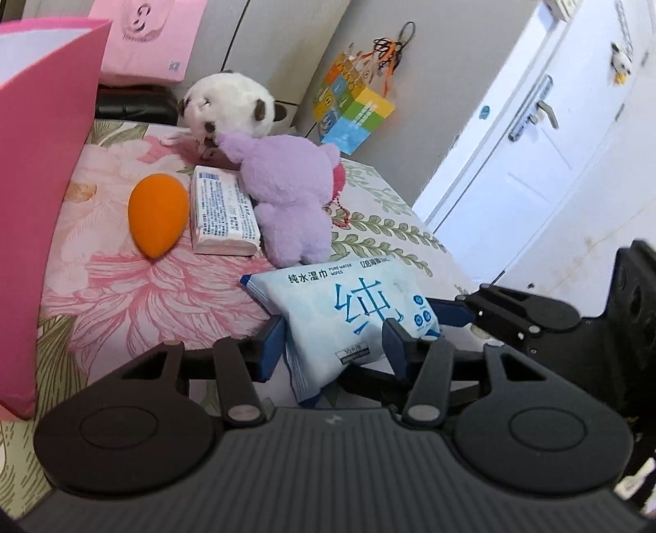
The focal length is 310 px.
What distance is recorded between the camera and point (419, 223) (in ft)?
1.208

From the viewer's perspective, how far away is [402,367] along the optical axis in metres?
0.105

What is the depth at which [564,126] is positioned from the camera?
0.711 m

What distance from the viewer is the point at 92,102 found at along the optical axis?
0.187 meters

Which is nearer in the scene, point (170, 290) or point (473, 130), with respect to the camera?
point (170, 290)

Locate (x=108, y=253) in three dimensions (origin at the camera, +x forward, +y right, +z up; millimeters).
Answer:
(144, -131, 0)

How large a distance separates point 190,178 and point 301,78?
0.938 metres

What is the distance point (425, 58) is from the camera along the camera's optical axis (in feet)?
2.096

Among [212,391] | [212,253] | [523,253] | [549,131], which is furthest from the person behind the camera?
[523,253]

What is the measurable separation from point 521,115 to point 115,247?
832 millimetres

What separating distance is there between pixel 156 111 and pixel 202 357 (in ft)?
2.416

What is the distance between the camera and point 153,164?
22.0 centimetres

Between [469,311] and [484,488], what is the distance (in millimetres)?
172

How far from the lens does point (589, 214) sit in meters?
1.028

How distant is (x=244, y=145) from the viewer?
0.662ft

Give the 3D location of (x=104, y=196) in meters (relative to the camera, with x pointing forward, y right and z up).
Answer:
(0.170, -0.161, 0.040)

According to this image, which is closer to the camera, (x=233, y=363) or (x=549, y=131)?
(x=233, y=363)

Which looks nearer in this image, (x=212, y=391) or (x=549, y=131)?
(x=212, y=391)

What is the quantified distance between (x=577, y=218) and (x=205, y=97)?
153.1cm

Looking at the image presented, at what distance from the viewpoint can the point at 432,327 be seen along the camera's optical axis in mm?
192

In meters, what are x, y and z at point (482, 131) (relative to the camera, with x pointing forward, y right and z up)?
(0.611, 0.351, 0.282)

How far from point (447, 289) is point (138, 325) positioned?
25.9cm

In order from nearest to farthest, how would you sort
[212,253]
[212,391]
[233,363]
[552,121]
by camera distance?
[233,363], [212,391], [212,253], [552,121]
